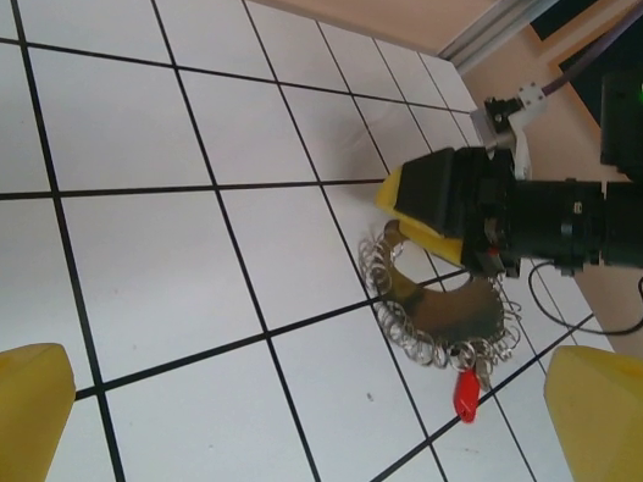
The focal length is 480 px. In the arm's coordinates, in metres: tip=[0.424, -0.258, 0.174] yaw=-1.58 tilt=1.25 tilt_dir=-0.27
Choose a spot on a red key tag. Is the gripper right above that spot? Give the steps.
Red key tag: at (469, 389)
Where the gripper would land: (60, 480)
Offset right in the picture: about 0.276 m
Offset up in the picture: about 0.087 m
Picture right, in the arm's axes = (cos(yaw), sin(yaw)) = (cos(-1.58), sin(-1.58)) = (-0.009, -1.000)
Picture up, in the arm's axes = (-sin(yaw), cos(yaw)) = (1.000, -0.009)
Move = offset right * picture right + offset up * picture up = 0.276 * (-0.009, -1.000) + 0.087 * (1.000, -0.009) = (0.085, -0.277) m
New position = tip + move = (0.424, -0.258) + (0.085, -0.277) = (0.509, -0.535) m
Length of the move = sqrt(0.085^2 + (-0.277)^2) = 0.290 m
Lined up (within 0.02 m)? 0.290 >= 0.02, so no
